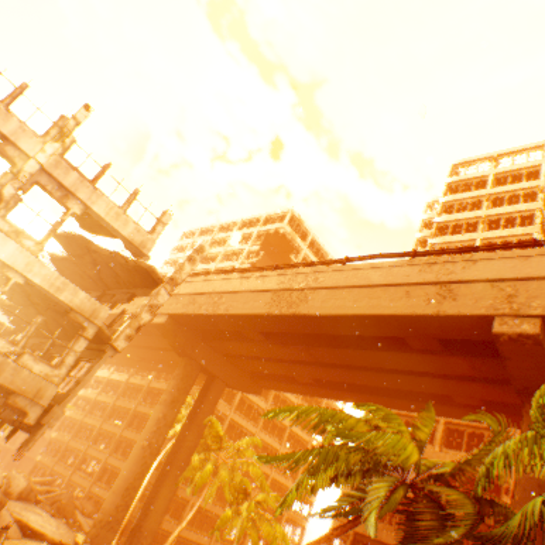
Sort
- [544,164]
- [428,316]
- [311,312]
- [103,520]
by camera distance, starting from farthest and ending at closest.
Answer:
[544,164]
[103,520]
[311,312]
[428,316]

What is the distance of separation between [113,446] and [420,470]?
4760 cm

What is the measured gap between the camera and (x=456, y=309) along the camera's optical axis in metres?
18.5

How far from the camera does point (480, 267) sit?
733 inches

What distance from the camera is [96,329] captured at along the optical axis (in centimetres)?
1636

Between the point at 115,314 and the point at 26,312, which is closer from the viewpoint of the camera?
the point at 26,312

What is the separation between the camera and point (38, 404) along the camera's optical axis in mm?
14896

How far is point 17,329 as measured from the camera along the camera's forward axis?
74.4 ft

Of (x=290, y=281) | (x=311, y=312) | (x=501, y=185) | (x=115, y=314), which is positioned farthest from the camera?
(x=501, y=185)

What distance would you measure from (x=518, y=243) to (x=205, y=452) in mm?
27247

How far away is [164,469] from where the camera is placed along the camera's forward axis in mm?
32915

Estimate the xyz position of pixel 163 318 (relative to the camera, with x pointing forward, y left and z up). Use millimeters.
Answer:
(33175, 7854, -3291)

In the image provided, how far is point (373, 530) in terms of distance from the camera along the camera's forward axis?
32.2 feet

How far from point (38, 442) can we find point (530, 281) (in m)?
75.2

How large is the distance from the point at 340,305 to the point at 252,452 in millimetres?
18290

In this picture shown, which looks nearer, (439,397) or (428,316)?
(428,316)

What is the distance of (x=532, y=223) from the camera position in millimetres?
39906

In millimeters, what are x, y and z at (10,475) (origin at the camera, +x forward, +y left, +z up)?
(29899, 16600, -12857)

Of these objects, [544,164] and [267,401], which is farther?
[267,401]

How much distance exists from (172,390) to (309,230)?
36119mm

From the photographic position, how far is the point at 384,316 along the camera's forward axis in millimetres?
20870

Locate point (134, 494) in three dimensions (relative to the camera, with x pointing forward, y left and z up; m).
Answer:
(30.68, 8.99, -14.60)

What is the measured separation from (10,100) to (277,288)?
52.1 ft
